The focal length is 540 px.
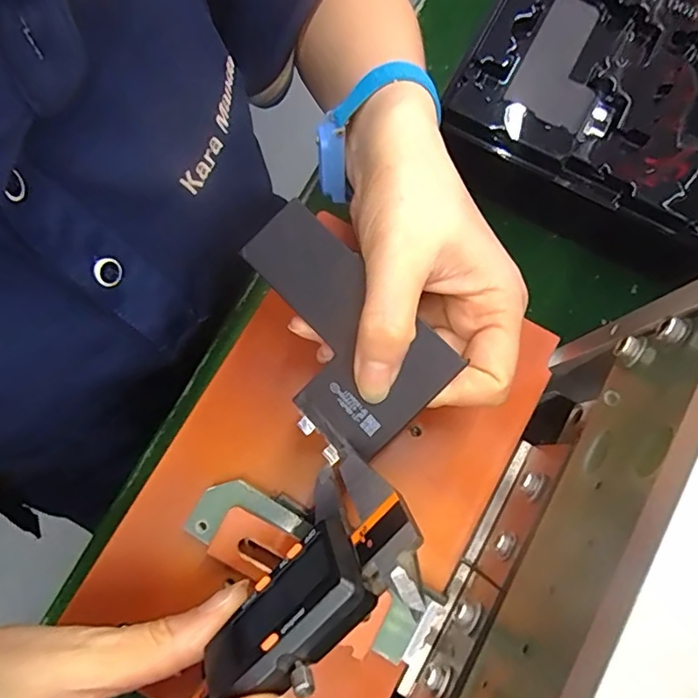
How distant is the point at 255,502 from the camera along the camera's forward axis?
0.774 ft

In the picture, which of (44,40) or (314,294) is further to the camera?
(314,294)

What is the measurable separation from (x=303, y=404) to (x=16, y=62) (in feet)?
0.47

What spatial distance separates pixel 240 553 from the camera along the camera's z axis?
9.03 inches

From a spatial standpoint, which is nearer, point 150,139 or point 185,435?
point 150,139

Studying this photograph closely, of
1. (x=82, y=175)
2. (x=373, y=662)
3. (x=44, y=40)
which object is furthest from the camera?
(x=373, y=662)

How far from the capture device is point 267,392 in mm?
258

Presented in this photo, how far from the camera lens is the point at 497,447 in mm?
252

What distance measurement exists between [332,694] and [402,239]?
0.626 ft

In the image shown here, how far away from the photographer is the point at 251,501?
236 mm

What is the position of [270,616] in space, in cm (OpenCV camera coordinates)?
(-2.3, 7.9, 15.9)

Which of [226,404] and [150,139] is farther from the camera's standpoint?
[226,404]

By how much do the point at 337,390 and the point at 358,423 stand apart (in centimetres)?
1.5

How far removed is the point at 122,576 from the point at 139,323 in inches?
4.37

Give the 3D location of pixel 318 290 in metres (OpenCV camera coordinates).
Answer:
(-0.012, -0.023, 0.213)

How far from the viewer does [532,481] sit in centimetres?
21.5

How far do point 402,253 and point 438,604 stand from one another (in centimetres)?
14.9

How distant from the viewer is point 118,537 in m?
0.24

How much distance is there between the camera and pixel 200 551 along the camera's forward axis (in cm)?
24.3

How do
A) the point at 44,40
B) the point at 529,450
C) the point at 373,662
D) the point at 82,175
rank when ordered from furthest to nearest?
the point at 529,450
the point at 373,662
the point at 82,175
the point at 44,40

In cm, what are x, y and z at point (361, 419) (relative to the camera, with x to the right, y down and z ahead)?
(0.5, 2.6, 20.0)

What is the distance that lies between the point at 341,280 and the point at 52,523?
0.51 metres

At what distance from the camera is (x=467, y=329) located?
21.2 cm
